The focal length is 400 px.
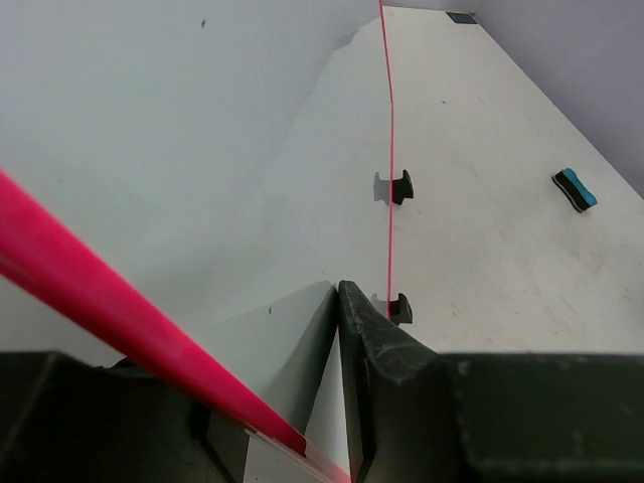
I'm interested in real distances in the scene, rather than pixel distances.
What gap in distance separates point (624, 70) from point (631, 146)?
150 mm

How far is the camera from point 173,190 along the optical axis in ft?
0.363

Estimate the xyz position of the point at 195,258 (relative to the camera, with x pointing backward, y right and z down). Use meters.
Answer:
(-0.111, -0.033, 0.004)

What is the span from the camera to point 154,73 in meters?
0.114

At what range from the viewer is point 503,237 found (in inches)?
19.02

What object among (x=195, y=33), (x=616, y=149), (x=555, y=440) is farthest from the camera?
(x=616, y=149)

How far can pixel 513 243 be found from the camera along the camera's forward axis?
1.598 feet

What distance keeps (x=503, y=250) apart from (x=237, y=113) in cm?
41.3

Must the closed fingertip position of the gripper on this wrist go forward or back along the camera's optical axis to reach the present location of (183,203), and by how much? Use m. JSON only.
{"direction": "back", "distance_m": 0.037}

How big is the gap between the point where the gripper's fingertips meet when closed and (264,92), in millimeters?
88

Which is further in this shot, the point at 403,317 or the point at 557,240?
the point at 557,240

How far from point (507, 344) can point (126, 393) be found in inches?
16.29

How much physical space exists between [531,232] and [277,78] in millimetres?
457

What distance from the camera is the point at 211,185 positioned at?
0.126m

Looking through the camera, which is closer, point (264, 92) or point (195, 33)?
point (195, 33)

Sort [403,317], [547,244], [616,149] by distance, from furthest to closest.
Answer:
[616,149] > [547,244] > [403,317]

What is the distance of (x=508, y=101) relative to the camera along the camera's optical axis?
0.717 metres

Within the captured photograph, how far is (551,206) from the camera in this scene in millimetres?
583

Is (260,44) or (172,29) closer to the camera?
(172,29)

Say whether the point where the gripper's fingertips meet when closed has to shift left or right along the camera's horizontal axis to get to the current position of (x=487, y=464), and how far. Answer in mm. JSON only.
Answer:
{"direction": "right", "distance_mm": 19}

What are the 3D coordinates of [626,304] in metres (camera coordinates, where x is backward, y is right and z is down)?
(-0.537, 0.429, 0.081)

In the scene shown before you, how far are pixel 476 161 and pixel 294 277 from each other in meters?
0.474

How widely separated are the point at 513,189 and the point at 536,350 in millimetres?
247

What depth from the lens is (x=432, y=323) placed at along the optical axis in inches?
14.20

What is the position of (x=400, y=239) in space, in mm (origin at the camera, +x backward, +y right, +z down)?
(-398, 87, -5)

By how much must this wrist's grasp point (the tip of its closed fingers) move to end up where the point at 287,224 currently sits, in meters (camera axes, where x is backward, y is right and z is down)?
(-0.014, -0.006, -0.025)

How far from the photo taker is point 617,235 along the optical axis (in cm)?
63.4
